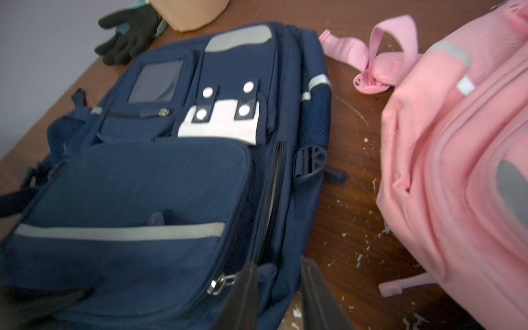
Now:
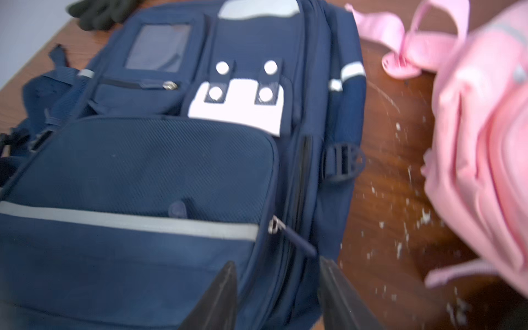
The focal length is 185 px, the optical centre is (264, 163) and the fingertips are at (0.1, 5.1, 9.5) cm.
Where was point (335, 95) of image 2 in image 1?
[306, 105]
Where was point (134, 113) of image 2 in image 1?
[130, 140]
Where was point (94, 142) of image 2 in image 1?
[93, 166]
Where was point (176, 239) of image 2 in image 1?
[153, 244]
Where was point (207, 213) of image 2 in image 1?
[183, 218]
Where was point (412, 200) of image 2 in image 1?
[375, 211]
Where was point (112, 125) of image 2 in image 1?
[111, 151]
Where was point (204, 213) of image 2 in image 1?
[180, 219]
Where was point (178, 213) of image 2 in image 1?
[156, 222]
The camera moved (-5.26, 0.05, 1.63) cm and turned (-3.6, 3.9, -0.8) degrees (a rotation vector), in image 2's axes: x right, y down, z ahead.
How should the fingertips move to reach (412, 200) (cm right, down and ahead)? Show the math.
Match in image 1: (375, 211)
Lens distortion: small
Corrected for the turn = (375, 211) rotated by (3.6, -3.9, 0.8) degrees = (357, 199)
Shift in x = 357 − 412 = -55 px
Pixels from centre = 357 − 264 = 93 px
Depth = (focal length × move right − pixels from centre × move ahead) / shift = (185 × (-5.26) − 93 × 1.63) / (-55) = (-973.1 − 151.59) / (-55) = -1124.69 / (-55) = 20.4 cm
Right of the camera ≈ 16.3 cm
Down from the camera ≈ 3.8 cm
From the fingertips = (right, down, depth) − fingertips = (16.3, 3.8, 20.4) − (0.1, 5.1, 9.5) = (16.2, -1.3, 10.9) cm
If I closed now, would that point be between the fingertips? no
